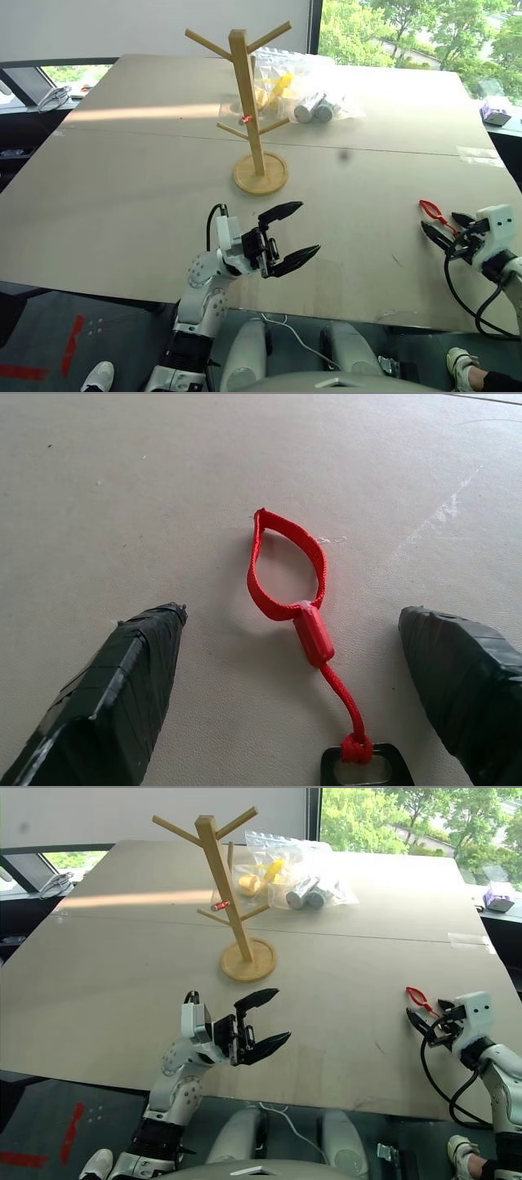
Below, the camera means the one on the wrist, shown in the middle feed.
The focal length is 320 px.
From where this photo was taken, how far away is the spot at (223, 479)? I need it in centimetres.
15.2 cm
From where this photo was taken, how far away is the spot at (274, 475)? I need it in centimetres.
15.3 cm
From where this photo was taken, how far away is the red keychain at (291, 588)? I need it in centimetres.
11.5 cm
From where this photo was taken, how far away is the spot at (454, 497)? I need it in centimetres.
14.4 cm
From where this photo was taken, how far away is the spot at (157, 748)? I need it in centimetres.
8.5 cm
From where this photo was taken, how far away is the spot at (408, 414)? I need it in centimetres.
18.2 cm
